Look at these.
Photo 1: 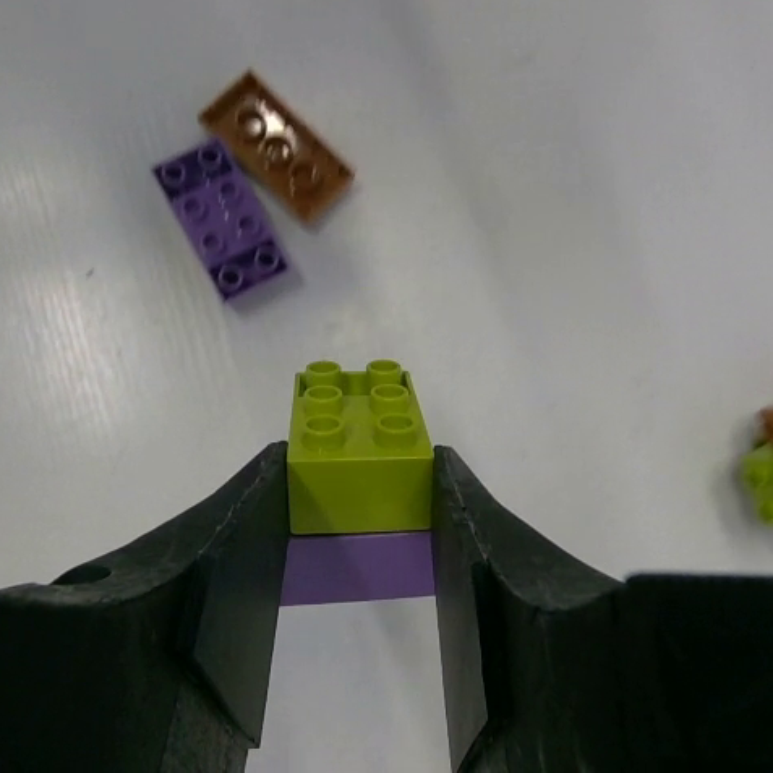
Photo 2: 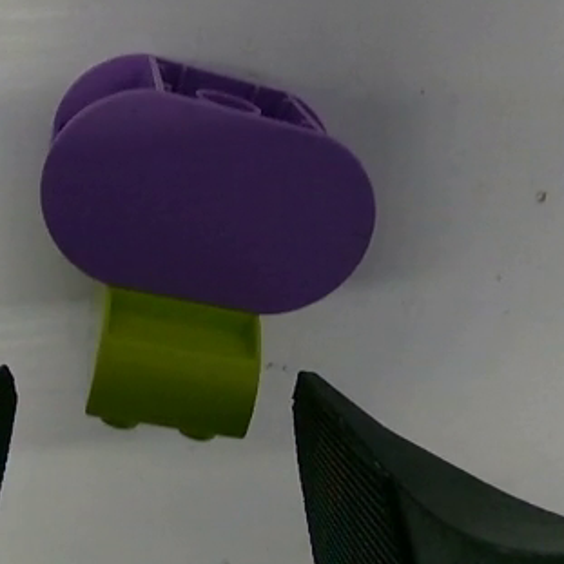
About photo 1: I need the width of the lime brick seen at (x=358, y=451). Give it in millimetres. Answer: Probably around 31 mm.
